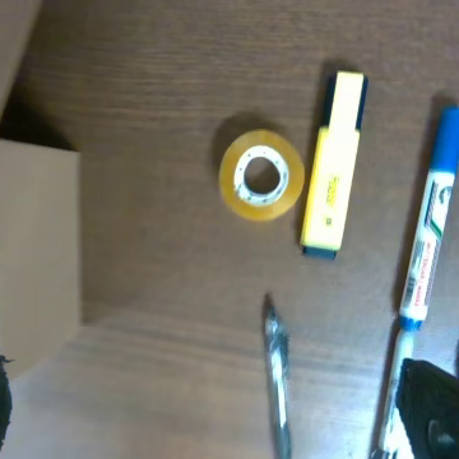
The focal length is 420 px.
So how long's the yellow highlighter (cm)? Reply in plain English. Measured along its longest side, the yellow highlighter is about 12 cm.
Does the yellow highlighter measure wider than 1 cm across? Yes.
